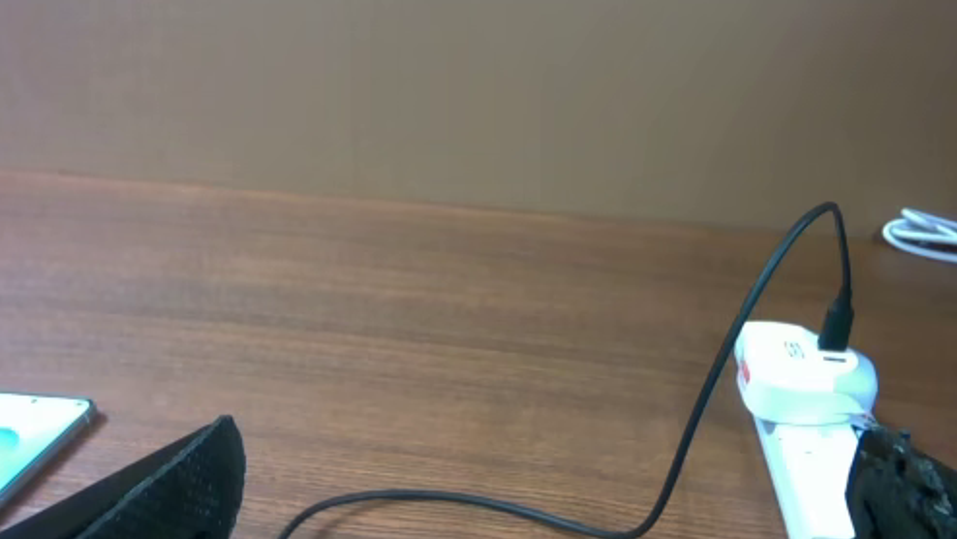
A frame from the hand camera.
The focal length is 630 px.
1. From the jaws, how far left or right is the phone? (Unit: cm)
Left: 28.4 cm
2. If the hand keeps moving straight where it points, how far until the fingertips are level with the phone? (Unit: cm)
17.9 cm
